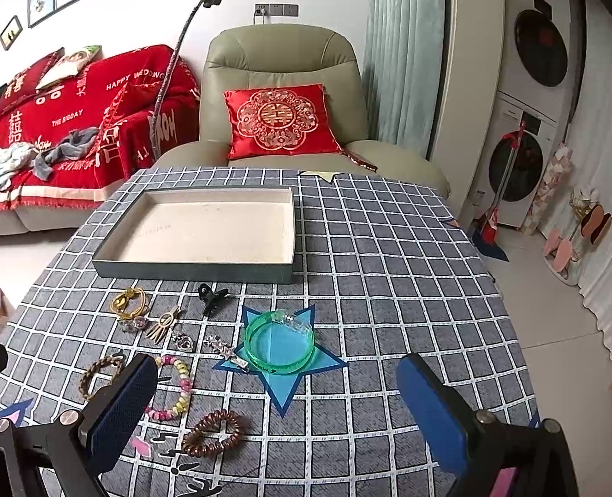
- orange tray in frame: No
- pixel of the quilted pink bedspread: Not found
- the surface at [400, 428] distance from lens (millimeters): 230
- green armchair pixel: [279, 77]
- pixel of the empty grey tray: [196, 273]
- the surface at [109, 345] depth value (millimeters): 265
